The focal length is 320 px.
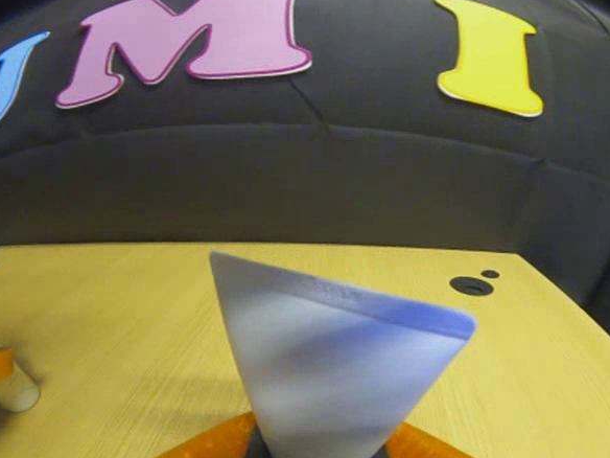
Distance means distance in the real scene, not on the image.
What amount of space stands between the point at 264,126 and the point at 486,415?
0.447 meters

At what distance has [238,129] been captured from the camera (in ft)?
1.388

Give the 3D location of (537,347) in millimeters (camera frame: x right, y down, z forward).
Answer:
(239, 116, 232)

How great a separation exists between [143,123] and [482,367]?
550 mm

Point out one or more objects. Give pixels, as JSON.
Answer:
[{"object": "white squeeze tube", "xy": [328, 378]}]

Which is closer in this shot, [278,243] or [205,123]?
[205,123]

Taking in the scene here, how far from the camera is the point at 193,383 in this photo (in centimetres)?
19.5

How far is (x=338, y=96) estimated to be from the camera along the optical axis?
393 millimetres

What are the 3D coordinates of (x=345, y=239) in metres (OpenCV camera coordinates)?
(0.066, 0.020, 0.521)

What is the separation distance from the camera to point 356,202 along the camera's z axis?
481 mm

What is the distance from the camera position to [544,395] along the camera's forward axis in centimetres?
16.6

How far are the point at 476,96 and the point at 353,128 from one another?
7.96 inches

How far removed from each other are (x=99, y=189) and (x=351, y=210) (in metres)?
0.440

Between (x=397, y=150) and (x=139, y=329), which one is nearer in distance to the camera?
(x=139, y=329)

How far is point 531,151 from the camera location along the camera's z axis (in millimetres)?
395

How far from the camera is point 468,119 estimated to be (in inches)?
15.36

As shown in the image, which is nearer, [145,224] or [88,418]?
[88,418]

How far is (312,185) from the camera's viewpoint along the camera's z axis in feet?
1.542
